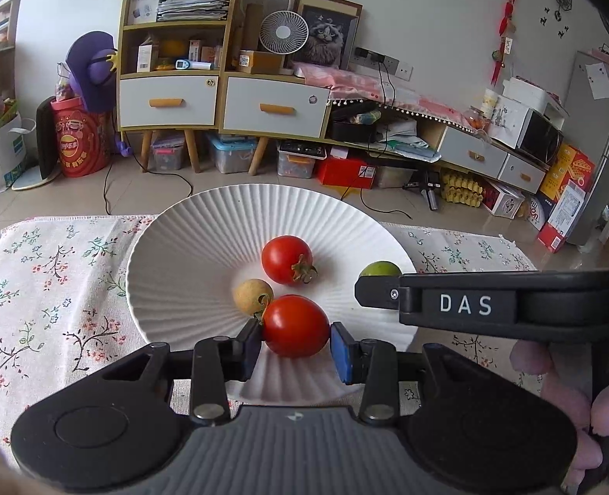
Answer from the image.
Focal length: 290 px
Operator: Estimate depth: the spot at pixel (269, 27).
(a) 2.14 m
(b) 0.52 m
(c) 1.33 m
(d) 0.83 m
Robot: d
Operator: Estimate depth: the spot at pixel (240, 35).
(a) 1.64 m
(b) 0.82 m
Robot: b
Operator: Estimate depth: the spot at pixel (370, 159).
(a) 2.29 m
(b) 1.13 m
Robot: b
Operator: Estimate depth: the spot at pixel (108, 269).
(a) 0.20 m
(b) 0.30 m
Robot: a
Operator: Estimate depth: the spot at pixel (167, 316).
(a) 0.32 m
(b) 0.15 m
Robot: b
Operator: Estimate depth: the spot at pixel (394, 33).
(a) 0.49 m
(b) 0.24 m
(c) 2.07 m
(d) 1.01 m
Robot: d
